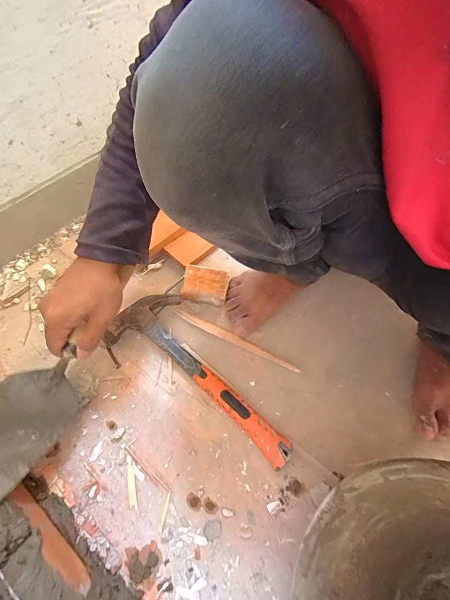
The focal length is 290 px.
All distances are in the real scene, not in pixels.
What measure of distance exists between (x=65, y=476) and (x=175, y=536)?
153 mm

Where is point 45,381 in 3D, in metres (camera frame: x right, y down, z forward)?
(-0.216, 0.097, 0.353)

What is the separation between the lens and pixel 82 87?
43.0cm

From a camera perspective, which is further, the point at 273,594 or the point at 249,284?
the point at 249,284

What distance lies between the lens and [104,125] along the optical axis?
0.49m

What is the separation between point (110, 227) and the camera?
0.31 meters

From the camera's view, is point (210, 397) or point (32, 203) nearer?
point (210, 397)

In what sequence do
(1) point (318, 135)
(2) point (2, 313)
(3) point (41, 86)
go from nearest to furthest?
1. (1) point (318, 135)
2. (3) point (41, 86)
3. (2) point (2, 313)

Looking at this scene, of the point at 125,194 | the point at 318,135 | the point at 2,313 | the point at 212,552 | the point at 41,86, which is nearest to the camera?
the point at 318,135

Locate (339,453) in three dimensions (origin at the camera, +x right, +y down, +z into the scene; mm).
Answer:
(155, 207, 395)

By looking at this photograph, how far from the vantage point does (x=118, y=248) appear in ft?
1.05

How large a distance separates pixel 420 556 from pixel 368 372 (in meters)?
0.21

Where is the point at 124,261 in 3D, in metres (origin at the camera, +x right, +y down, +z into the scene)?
(-0.113, -0.044, 0.331)

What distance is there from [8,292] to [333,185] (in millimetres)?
511

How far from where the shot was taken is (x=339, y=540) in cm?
28.7

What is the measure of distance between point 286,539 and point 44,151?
2.043 feet

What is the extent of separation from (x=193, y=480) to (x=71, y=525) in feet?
0.47

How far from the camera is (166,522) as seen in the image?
34.7 centimetres

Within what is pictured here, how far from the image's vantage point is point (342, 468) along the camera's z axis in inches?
15.16

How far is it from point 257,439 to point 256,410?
46 millimetres

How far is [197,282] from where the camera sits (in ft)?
1.54

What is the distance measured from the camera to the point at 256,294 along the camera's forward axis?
47.2 cm

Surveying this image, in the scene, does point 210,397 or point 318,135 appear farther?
point 210,397
